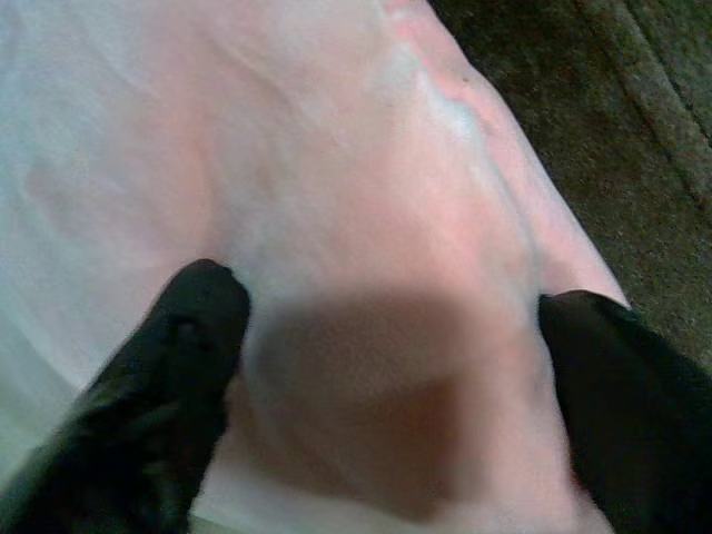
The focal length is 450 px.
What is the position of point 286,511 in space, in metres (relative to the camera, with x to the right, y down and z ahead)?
(-0.016, 0.053, 0.096)

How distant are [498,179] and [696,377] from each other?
42 millimetres

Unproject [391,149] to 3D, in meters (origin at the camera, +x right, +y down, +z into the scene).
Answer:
(0.005, -0.019, 0.075)

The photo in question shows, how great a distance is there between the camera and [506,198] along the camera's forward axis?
0.08m

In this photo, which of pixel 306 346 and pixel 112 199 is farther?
pixel 112 199

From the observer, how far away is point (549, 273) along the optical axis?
85mm

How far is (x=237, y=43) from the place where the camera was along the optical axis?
0.09 m

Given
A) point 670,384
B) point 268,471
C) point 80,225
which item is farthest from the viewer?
point 80,225

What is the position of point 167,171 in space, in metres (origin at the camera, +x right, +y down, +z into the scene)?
(-0.044, -0.021, 0.103)

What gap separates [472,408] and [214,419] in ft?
0.14

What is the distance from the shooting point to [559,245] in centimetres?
8.6

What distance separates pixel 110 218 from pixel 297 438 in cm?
7.1

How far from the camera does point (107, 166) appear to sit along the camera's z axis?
108 mm

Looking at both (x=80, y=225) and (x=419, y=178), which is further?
(x=80, y=225)

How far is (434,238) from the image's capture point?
7.9 centimetres

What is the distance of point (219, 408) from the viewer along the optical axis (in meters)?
0.07

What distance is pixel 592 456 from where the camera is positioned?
0.08 metres

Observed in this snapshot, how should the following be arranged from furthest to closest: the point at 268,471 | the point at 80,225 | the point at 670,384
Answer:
the point at 80,225 → the point at 268,471 → the point at 670,384

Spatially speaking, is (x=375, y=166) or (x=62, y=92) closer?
(x=375, y=166)

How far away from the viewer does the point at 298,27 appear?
7.9 centimetres

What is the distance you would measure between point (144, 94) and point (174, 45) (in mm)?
15

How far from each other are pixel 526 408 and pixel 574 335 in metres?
0.01
